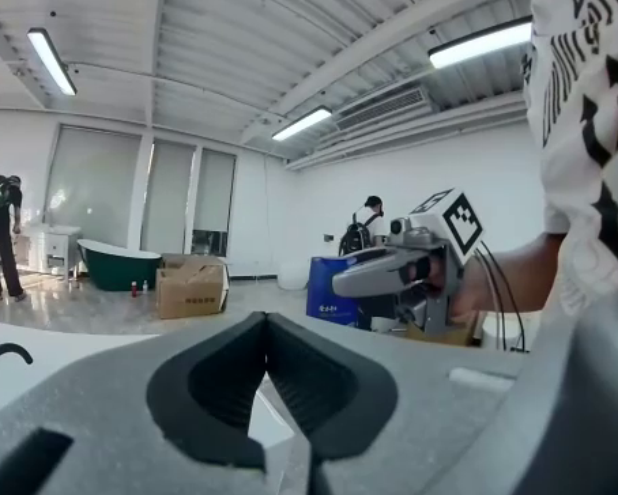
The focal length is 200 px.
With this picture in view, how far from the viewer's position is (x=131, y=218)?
268.0cm

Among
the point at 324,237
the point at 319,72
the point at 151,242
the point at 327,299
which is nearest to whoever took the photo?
the point at 327,299

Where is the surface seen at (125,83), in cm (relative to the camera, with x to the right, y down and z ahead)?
(-233.2, -213.0, 147.1)

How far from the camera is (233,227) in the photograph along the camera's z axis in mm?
3987

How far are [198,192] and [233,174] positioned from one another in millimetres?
844

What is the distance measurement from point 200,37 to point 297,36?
3.097 ft

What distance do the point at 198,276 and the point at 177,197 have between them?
1963 millimetres

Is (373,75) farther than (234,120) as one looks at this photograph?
No

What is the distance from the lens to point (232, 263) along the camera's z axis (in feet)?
13.341

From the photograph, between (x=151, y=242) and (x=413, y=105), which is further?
(x=151, y=242)

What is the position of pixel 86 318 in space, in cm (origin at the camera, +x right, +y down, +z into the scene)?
(-230.9, 91.4, 141.0)

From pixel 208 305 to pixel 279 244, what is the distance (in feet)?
8.325

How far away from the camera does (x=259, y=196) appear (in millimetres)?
4246

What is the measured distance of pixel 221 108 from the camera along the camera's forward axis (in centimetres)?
251.5

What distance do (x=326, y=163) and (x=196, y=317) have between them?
143.09 inches

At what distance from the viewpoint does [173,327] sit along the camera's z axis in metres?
1.889

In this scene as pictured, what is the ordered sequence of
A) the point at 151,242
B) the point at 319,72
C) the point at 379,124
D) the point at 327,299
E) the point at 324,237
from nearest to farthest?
the point at 327,299 < the point at 319,72 < the point at 379,124 < the point at 151,242 < the point at 324,237

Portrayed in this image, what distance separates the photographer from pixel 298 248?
15.423 feet

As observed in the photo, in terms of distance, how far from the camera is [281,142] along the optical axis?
3.771 metres

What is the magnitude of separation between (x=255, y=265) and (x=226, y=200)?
5.073ft

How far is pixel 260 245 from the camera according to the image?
14.449ft

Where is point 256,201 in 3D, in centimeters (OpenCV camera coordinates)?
(-111.3, -97.6, 422.5)
